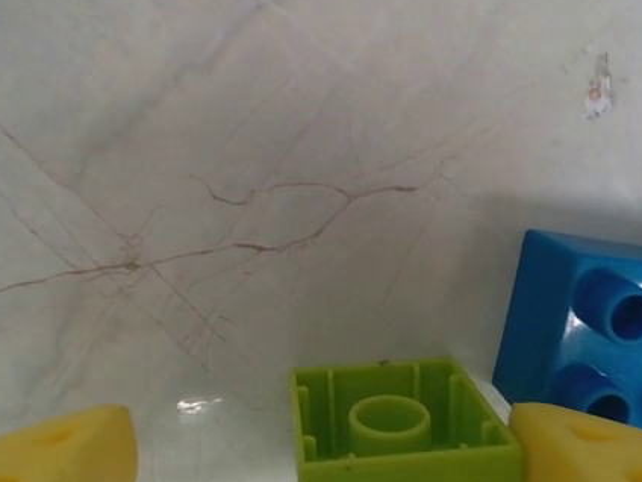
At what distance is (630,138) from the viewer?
10.8 cm

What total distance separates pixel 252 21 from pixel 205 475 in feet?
0.275

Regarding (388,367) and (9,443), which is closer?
(9,443)

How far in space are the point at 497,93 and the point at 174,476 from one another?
0.093 metres

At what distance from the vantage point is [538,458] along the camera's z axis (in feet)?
0.271

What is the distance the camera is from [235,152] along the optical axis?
102 mm

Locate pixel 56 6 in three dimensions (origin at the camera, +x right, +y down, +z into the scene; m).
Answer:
(-0.043, -0.038, 0.094)

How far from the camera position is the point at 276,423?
11.4 centimetres

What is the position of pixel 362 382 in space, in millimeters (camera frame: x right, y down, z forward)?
(8, 26, 110)

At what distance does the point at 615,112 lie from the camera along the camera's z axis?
0.351ft

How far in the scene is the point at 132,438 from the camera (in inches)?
3.71

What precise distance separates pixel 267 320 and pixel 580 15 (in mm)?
78

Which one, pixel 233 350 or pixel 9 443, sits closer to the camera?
pixel 9 443

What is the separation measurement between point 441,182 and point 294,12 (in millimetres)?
39

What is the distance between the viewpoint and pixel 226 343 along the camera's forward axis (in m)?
0.110

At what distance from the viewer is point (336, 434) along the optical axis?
0.110 m

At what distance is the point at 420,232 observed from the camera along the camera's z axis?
0.356ft

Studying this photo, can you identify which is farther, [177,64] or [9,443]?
[177,64]

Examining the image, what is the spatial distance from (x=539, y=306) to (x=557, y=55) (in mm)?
44

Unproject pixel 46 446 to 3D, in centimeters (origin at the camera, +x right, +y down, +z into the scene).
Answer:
(-3.5, 2.6, 7.6)

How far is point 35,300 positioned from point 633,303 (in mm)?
100
